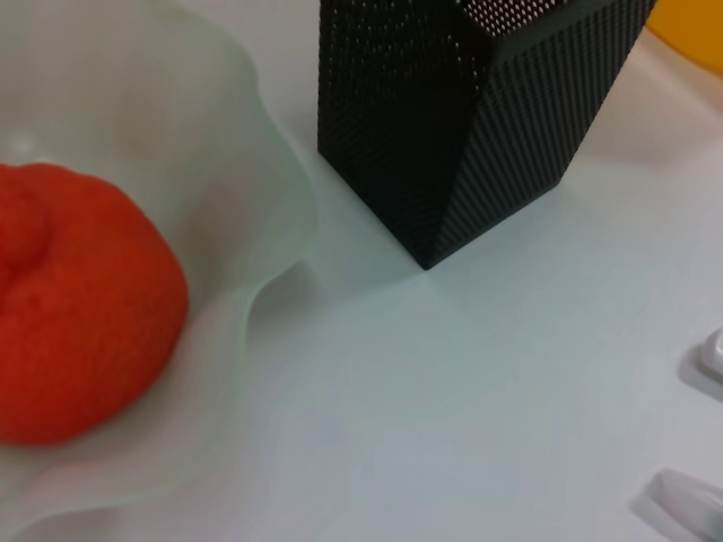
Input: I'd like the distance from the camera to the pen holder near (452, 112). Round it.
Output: 19 centimeters
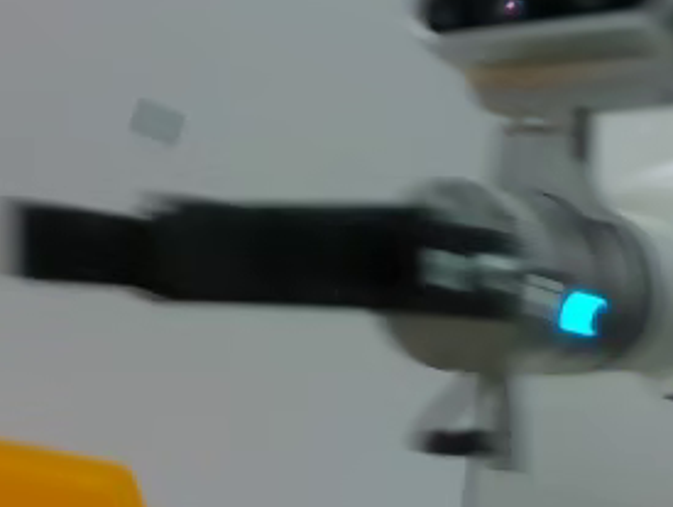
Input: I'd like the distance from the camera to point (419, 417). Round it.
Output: 85 centimeters
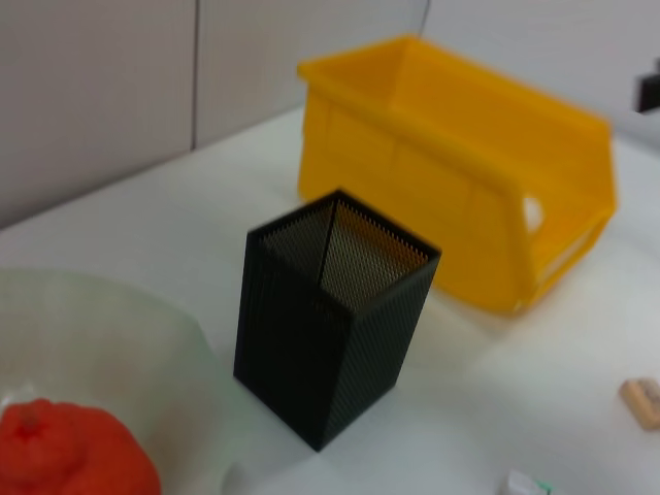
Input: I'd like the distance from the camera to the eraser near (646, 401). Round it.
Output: 39 centimeters
